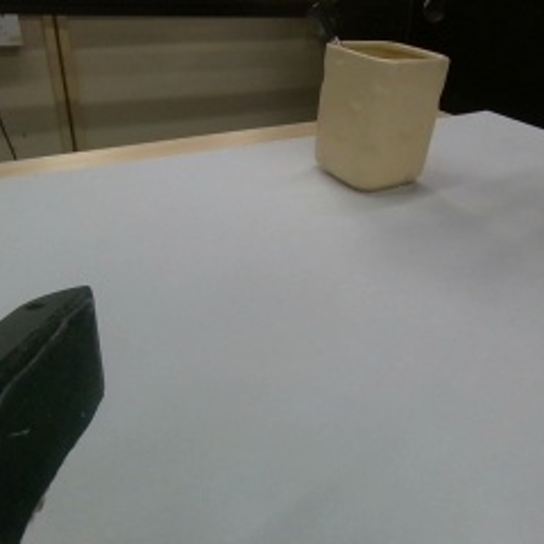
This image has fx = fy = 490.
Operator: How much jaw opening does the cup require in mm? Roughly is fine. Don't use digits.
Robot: Ninety-seven millimetres.
